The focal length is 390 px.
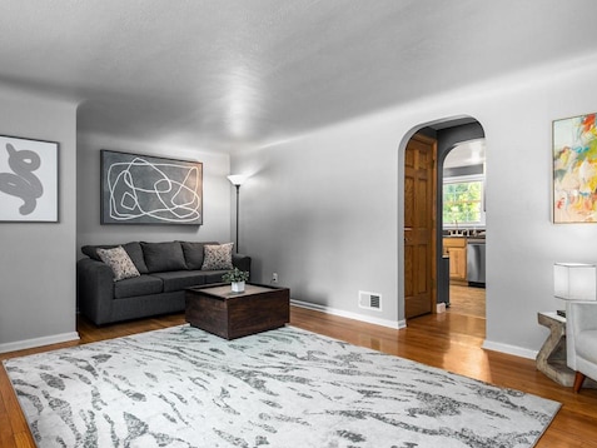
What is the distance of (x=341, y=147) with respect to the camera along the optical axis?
16.1 ft

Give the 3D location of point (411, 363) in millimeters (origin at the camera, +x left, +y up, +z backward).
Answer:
(-875, -1099, -3226)

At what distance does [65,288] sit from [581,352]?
4.13m

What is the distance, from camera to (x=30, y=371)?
2789mm

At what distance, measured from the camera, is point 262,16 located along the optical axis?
2287 mm

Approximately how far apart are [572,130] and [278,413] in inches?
119

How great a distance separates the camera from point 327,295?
509cm

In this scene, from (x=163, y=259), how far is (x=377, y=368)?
11.0 feet

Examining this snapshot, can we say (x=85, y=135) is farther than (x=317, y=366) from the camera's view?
Yes

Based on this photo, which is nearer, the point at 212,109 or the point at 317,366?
the point at 317,366

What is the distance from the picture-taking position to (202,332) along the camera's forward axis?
3.91 m

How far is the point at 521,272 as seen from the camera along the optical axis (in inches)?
139

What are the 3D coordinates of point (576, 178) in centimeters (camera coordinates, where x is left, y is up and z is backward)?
(-210, 35, -322)

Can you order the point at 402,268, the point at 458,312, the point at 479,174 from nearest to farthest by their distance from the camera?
the point at 402,268, the point at 458,312, the point at 479,174

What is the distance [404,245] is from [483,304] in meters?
1.91

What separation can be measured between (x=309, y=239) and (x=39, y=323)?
323 centimetres

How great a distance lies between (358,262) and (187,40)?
313 cm

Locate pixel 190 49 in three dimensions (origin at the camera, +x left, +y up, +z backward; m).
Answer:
(0.75, 1.22, -2.66)

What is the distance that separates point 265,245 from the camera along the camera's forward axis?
5955mm

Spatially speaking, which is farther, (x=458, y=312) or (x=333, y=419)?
(x=458, y=312)

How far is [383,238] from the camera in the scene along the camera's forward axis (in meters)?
4.51

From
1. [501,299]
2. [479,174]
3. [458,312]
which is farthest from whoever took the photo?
[479,174]

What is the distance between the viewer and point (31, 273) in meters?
3.42
